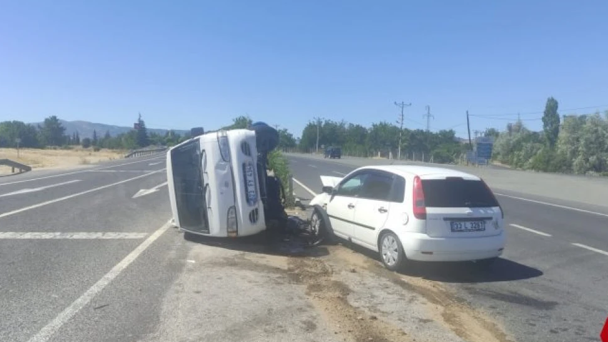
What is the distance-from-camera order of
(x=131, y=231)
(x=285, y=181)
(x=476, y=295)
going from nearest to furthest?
(x=476, y=295), (x=131, y=231), (x=285, y=181)

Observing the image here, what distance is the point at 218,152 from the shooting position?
8420mm

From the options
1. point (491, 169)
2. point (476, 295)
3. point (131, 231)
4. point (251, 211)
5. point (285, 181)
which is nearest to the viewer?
point (476, 295)

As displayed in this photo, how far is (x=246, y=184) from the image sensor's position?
27.7 feet

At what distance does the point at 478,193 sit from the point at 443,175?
563mm

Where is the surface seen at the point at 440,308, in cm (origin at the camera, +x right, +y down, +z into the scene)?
(150, 152, 578)

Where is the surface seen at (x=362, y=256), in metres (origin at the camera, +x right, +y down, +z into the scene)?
(0.94, 1.38, 8.49)

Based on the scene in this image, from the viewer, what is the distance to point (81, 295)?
5943 millimetres

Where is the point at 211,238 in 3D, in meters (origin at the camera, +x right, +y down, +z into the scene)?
(-1.71, 1.25, 9.74)

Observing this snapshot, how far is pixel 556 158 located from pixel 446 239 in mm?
57265

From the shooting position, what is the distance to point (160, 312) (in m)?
5.41

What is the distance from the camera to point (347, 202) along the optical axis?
880 cm

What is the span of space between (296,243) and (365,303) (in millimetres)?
3761

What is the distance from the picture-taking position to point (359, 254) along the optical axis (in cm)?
868

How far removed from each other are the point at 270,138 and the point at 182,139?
10.3 ft

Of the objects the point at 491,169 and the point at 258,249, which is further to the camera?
the point at 491,169

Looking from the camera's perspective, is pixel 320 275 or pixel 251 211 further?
pixel 251 211

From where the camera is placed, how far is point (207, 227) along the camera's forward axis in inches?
342

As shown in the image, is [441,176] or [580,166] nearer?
[441,176]

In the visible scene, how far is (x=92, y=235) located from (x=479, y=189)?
22.2 feet

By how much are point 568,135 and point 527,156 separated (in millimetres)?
17146

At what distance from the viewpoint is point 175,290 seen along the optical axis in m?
6.27

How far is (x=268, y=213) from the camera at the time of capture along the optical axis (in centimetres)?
951
